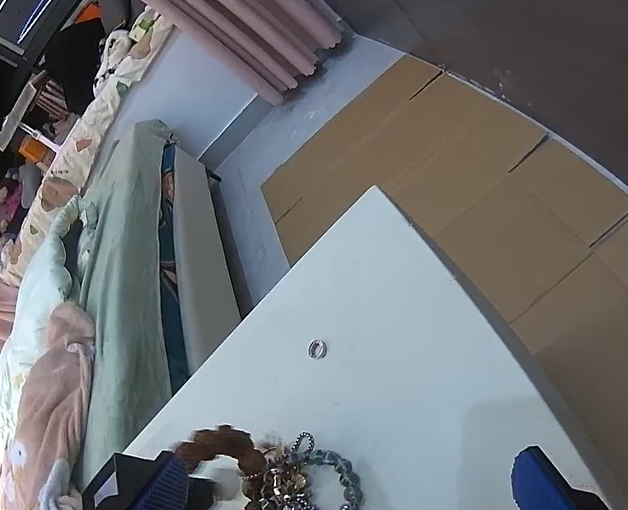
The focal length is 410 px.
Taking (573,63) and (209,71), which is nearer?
(573,63)

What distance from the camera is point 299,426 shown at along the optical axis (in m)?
0.261

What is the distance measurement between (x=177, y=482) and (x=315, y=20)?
1.664 m

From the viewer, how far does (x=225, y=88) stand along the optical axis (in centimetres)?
163.2

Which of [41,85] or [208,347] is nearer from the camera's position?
[208,347]

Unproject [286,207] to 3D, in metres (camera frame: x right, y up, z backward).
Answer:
(-0.086, 0.150, -1.272)

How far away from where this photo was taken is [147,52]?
141.9 cm

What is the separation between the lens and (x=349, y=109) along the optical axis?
4.289 ft

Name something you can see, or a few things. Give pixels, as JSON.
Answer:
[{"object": "chain", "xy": [323, 497]}]

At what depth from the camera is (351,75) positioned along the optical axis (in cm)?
143.3

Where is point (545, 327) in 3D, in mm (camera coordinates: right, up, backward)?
(375, -105, -584)

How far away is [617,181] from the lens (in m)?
0.598

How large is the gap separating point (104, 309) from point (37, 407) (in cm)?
22.7

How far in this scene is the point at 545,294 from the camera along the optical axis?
61.1 centimetres

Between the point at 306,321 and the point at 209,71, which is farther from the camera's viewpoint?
the point at 209,71

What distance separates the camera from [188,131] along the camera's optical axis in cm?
169.1

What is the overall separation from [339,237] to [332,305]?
5.6cm

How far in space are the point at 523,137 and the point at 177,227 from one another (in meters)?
0.896
